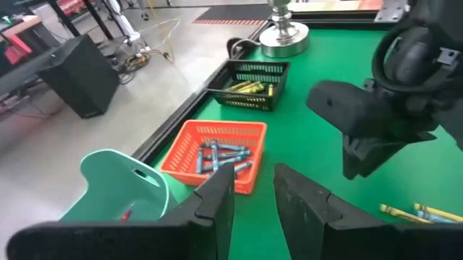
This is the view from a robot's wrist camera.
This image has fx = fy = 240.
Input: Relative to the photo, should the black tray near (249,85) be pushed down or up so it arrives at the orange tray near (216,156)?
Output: Down
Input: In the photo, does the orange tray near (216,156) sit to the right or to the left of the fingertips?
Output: Left
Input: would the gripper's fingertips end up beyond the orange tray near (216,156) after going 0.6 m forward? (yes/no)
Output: Yes
